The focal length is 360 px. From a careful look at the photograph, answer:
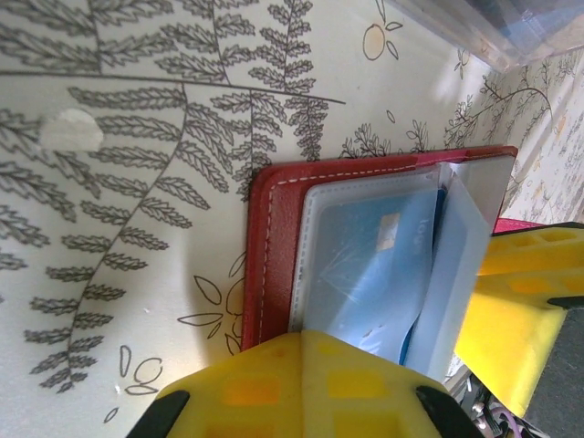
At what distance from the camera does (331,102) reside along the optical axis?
8.1 cm

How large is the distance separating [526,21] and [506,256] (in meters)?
0.079

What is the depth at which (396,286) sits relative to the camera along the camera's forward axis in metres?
0.113

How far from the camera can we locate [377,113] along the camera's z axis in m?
0.094

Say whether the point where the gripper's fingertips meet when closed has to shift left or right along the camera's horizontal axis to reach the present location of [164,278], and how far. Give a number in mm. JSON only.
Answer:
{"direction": "left", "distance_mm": 26}

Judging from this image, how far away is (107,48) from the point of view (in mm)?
47

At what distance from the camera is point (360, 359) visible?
2.91 inches

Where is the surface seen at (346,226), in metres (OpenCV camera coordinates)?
(0.013, 0.002, 0.088)

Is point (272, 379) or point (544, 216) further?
point (544, 216)

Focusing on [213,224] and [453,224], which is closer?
[213,224]

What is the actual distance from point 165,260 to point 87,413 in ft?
0.102

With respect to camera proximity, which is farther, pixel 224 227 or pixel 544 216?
pixel 544 216

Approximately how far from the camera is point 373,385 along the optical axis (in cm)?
6.8

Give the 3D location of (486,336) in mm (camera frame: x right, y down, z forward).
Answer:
(56, 34, 104)

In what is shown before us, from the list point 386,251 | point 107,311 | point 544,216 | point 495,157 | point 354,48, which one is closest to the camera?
point 107,311

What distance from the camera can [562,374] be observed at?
93 mm

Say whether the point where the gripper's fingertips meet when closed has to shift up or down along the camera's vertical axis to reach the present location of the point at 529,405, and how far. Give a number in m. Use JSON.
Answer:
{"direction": "down", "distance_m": 0.017}

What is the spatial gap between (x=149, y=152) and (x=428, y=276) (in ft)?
0.338

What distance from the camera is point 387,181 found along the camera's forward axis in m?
0.094

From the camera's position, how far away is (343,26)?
0.248ft

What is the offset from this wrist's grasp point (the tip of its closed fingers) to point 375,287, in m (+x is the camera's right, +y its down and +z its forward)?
(0.022, -0.014, 0.012)

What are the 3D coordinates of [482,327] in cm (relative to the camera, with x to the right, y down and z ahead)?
(5.6, 3.2, 10.5)

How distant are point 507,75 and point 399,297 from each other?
0.354 ft

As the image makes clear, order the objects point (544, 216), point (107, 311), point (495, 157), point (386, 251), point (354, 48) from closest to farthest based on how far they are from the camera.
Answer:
1. point (107, 311)
2. point (354, 48)
3. point (386, 251)
4. point (495, 157)
5. point (544, 216)

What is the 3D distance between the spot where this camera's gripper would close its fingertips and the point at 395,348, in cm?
4.8

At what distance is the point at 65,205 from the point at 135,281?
1.8cm
